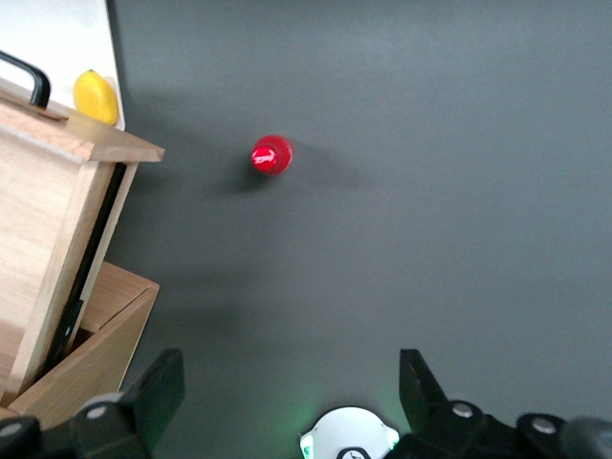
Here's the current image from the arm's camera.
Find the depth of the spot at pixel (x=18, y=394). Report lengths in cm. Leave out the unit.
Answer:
35.4
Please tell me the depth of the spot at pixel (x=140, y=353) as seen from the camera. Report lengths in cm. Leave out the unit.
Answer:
67.8
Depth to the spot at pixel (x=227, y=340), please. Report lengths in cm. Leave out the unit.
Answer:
67.3
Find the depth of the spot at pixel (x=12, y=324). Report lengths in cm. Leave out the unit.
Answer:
42.1
